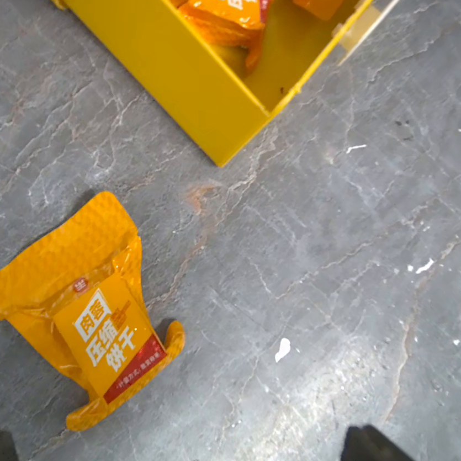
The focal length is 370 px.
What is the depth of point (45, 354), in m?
0.153
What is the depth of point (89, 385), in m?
0.155
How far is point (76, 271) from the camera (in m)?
0.166
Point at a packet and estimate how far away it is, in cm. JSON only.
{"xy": [68, 294], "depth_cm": 16.0}
